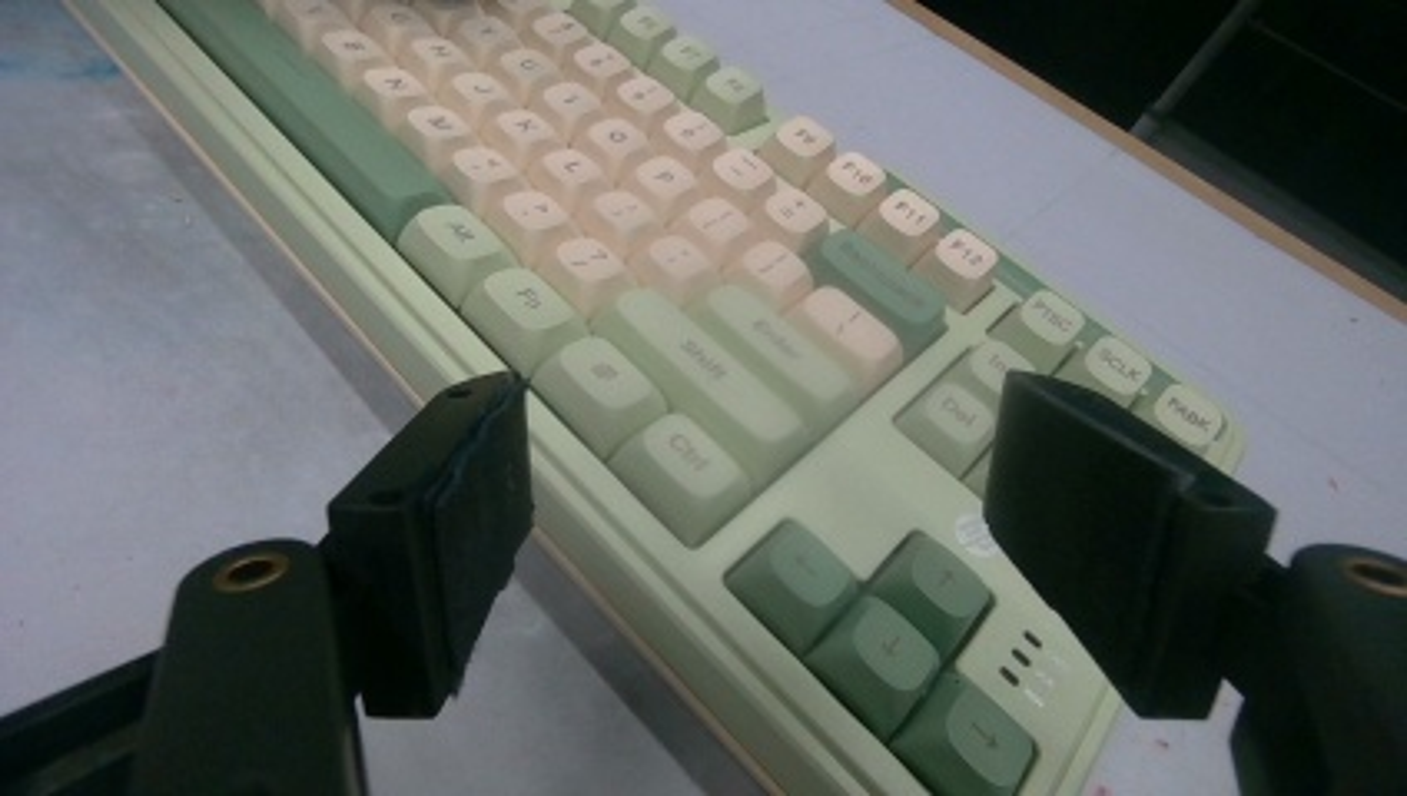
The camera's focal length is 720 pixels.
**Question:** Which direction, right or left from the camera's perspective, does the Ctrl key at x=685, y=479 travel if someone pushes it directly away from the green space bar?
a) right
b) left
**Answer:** a

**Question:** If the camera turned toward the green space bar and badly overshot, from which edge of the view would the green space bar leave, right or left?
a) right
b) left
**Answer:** a

